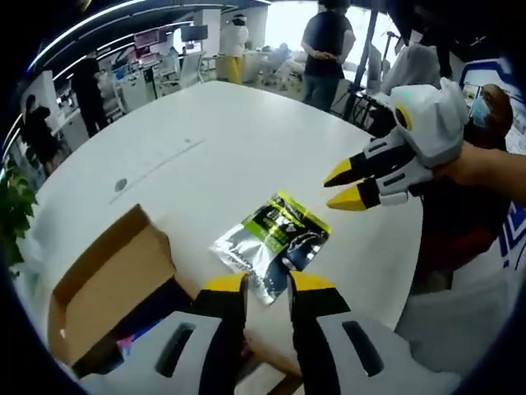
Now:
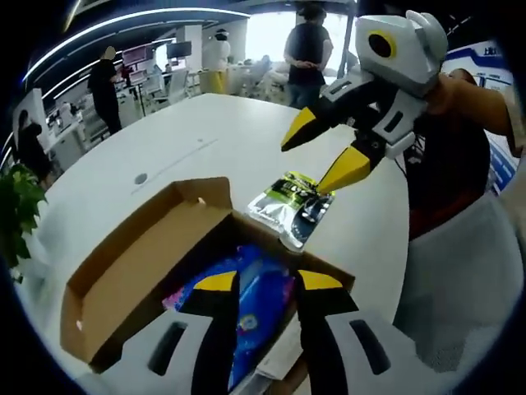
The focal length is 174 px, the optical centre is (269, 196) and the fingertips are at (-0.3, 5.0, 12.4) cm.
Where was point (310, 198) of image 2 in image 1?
[298, 236]
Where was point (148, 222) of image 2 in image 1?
[120, 242]
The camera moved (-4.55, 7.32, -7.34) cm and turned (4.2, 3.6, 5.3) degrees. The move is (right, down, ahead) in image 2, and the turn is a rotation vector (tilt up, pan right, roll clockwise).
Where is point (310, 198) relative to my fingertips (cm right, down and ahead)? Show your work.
Match in image 1: (298, 236)
Lens distortion: small
Corrected for the turn = (298, 236) rotated by (-4.2, -3.6, -5.3) degrees = (292, 247)
Shift in y = 247 - 198 = 49 px
Pixels from centre = 247 - 196 = 51 px
Depth = (focal length × move down - pixels from centre × move ahead) / shift = (174 × 7.32 - 51 × (-7.34)) / 49 = (1273.68 - (-374.34)) / 49 = 1648.02 / 49 = 33.6 cm
Right of the camera ≈ 8.1 cm
Down from the camera ≈ 0.5 cm
Offset = (right, down, depth) - fingertips = (8.1, 0.5, 33.6) - (-0.3, 5.0, 12.4) = (8.4, -4.5, 21.2) cm
Between the fingers? no
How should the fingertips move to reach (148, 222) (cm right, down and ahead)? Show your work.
Match in image 1: (120, 242)
Lens distortion: too large to triangulate
Depth ≈ 23.6 cm
Right of the camera ≈ -20.1 cm
Down from the camera ≈ 4.4 cm
Offset = (right, down, depth) - fingertips = (-20.1, 4.4, 23.6) - (-0.3, 5.0, 12.4) = (-19.8, -0.6, 11.2) cm
Between the fingers? no
